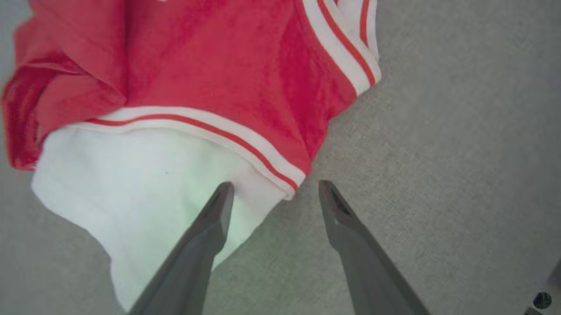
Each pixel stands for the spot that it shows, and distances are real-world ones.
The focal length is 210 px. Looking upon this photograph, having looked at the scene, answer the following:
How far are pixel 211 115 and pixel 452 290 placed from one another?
0.587ft

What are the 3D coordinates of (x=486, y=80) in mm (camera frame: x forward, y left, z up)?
(127, -129, 54)

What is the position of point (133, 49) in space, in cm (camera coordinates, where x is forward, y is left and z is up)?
(13.1, 9.3, 7.5)

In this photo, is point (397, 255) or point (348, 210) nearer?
point (348, 210)

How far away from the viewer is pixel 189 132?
4.76 inches

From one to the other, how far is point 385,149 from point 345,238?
0.252ft

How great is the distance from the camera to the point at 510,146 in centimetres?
12.6

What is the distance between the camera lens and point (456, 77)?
0.128 metres

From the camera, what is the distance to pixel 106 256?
0.141 metres

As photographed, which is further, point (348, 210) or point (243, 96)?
point (243, 96)

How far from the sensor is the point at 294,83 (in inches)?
4.85

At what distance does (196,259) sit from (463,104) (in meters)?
0.166

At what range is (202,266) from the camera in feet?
0.227

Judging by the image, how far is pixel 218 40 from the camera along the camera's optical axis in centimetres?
12.8

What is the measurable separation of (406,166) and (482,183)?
49 millimetres

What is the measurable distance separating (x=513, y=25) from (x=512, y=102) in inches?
2.06

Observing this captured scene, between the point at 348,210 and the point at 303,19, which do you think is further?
the point at 303,19

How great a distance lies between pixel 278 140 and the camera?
0.119m

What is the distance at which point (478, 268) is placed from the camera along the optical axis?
0.415 feet

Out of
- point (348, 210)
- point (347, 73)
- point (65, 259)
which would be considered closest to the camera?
point (348, 210)

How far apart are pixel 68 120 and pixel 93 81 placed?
2.8cm

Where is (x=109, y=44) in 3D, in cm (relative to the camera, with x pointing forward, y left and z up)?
(12.3, 10.3, 7.4)

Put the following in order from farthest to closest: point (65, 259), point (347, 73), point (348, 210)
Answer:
point (65, 259) > point (347, 73) > point (348, 210)
